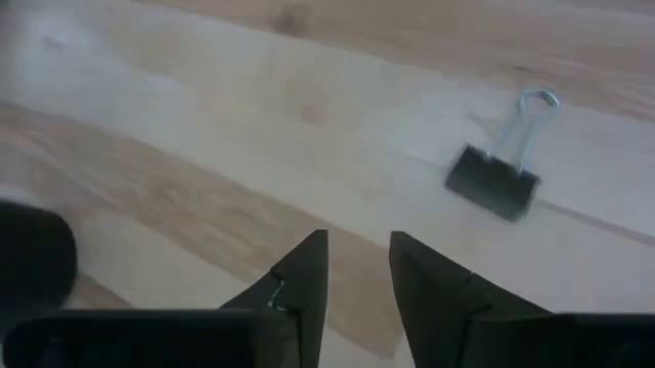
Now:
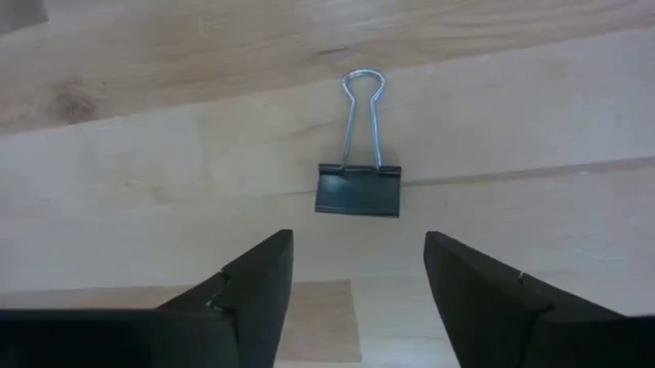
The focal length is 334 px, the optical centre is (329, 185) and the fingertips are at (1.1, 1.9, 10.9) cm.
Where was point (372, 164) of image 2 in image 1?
[515, 164]
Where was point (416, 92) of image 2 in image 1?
[580, 128]
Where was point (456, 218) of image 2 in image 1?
[570, 252]
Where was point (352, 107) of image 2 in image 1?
[520, 117]
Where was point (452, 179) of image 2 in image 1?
[583, 214]
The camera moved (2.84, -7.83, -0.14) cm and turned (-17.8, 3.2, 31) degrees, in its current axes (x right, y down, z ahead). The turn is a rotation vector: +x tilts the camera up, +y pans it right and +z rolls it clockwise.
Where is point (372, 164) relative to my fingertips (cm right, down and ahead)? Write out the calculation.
In image 1: (515, 164)
Lens distortion: small
With the camera's turn undone = (515, 164) rotated by (17.8, -3.2, -31) degrees = (443, -39)
Disparity in y = -39 - 164 = -203 px
Pixels from centre = -39 - 185 = -224 px
Depth = (focal length * move down - pixels from centre * move ahead) / disparity = (334 * (-7.83) - (-224) * (-0.14)) / (-203) = (-2615.22 - 31.36) / (-203) = -2646.58 / (-203) = 13.0 cm
Right of the camera = (x - centre x) * depth / focal length = (372 - 329) * 13.0 / 334 = 1.7 cm
Down from the camera = (y - centre y) * depth / focal length = (164 - 185) * 13.0 / 334 = -0.8 cm
Offset = (right, down, depth) - fingertips = (1.7, -0.8, 13.0) - (1.1, 1.9, 10.9) = (0.6, -2.7, 2.1) cm
Would closing now pinch that exact spot? no
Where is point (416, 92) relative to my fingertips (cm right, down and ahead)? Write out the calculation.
In image 1: (580, 128)
Lens distortion: small
With the camera's turn undone = (580, 128) rotated by (17.8, -3.2, -31) degrees = (491, -120)
Disparity in y = -120 - 92 = -212 px
Pixels from centre = -120 - 185 = -305 px
Depth = (focal length * move down - pixels from centre * move ahead) / disparity = (334 * (-7.83) - (-305) * (-0.14)) / (-212) = (-2615.22 - 42.7) / (-212) = -2657.92 / (-212) = 12.5 cm
Right of the camera = (x - centre x) * depth / focal length = (416 - 329) * 12.5 / 334 = 3.3 cm
Down from the camera = (y - centre y) * depth / focal length = (92 - 185) * 12.5 / 334 = -3.5 cm
Offset = (right, down, depth) - fingertips = (3.3, -3.5, 12.5) - (1.1, 1.9, 10.9) = (2.2, -5.4, 1.6) cm
Would closing now pinch that exact spot? no
